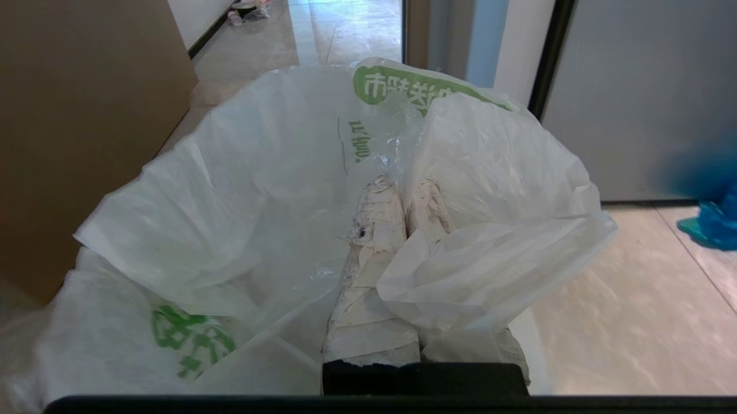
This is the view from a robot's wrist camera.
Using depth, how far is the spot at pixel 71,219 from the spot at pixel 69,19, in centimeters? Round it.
Approximately 55 cm.

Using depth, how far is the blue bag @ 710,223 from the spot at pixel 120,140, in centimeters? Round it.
Approximately 172 cm.

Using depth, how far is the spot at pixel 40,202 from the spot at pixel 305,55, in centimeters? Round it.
Approximately 144 cm.

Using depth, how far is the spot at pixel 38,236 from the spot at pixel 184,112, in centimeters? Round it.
Approximately 83 cm.

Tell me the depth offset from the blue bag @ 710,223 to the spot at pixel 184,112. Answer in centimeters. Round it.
It's 63 cm farther away.

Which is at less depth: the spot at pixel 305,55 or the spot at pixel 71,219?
That would be the spot at pixel 71,219.

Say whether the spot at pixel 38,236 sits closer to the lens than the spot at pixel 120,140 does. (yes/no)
Yes

